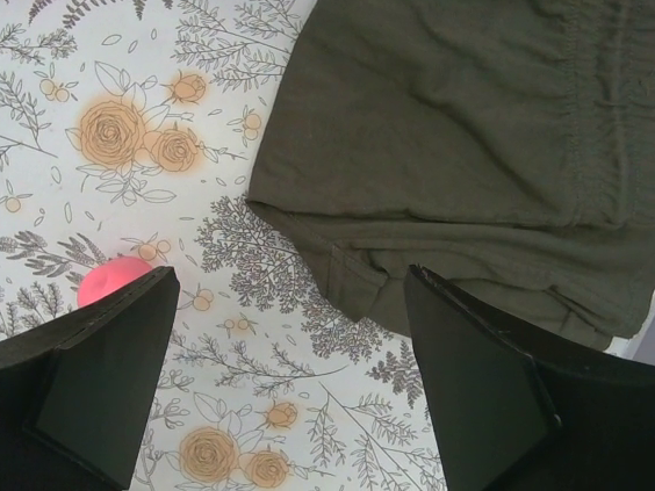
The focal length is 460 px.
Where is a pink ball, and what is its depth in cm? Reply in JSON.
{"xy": [106, 279], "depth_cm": 25.9}
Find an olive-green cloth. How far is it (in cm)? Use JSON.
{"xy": [465, 128], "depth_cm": 26.9}
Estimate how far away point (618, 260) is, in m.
0.28
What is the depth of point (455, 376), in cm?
10.3
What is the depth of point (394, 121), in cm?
27.4
